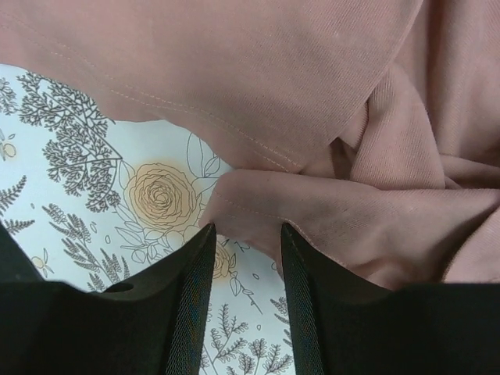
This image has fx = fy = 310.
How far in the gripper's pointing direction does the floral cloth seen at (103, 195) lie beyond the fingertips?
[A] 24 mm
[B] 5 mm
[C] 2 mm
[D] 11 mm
A
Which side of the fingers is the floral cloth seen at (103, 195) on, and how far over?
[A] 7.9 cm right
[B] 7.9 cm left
B
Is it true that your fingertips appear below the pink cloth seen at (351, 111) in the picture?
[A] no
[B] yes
B
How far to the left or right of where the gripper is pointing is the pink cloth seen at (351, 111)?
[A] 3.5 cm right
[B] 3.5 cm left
A
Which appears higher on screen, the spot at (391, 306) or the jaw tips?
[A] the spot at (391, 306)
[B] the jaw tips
B
